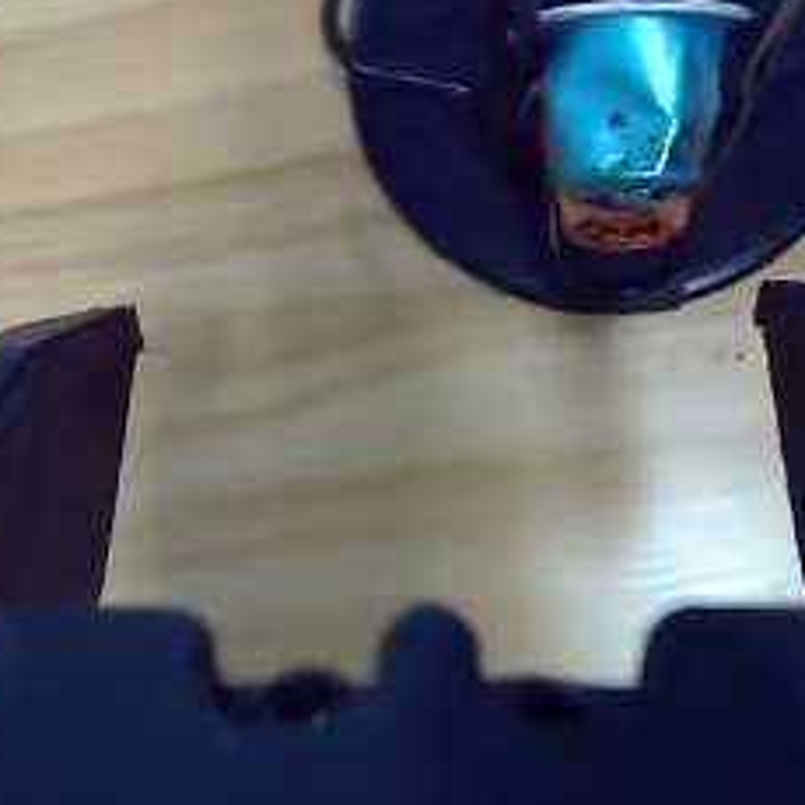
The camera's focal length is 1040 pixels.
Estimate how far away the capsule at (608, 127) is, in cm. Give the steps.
Physical size ≈ 2.5 cm
Endpoints: (544, 127), (715, 127)
Size in pixels = 715 − 544 = 171 px
Depth = focal length × physical size ÷ size in pixels = 1040 × 2.5 ÷ 171 = 15.2 cm
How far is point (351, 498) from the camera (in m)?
0.219
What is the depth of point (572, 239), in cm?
19.1
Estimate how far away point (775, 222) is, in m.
0.206
